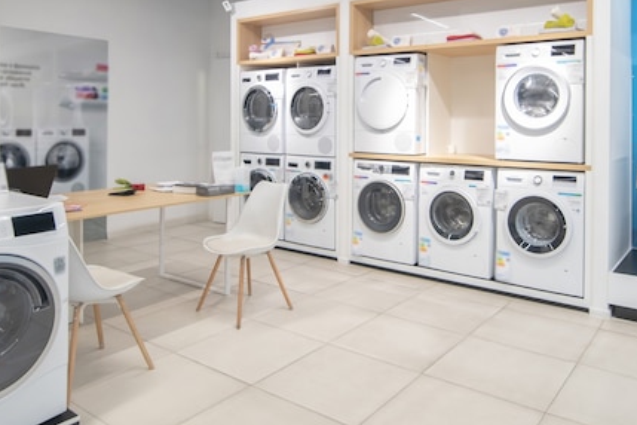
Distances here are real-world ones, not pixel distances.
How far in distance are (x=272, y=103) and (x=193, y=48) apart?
87.6 inches

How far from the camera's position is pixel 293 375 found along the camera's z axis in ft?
10.0

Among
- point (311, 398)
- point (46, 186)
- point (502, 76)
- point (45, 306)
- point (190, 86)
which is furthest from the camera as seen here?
point (190, 86)

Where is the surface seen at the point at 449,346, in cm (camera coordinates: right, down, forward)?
(76, 78, 349)

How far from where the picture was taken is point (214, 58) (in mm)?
7649

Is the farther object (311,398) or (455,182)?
(455,182)

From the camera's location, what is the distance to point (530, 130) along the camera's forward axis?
4271 mm

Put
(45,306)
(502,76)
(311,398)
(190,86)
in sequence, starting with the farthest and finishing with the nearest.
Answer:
(190,86) > (502,76) > (311,398) > (45,306)

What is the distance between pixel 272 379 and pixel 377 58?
3049 millimetres

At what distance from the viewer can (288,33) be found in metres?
6.41

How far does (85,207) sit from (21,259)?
1316 mm

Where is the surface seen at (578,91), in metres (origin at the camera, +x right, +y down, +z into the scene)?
(1.73, -0.80, 4.05)

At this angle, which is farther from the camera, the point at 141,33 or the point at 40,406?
the point at 141,33

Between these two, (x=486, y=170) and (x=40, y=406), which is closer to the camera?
(x=40, y=406)

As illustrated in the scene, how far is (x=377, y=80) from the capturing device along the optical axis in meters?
5.05

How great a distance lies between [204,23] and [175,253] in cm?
331

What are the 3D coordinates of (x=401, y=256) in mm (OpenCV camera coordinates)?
(696, 368, 5043)

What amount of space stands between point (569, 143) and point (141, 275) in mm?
3424

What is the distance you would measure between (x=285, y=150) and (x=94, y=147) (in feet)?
7.15

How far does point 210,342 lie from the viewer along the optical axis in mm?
3480

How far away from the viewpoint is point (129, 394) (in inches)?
110

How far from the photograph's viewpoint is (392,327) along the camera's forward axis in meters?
3.80

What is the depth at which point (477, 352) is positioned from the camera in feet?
11.1
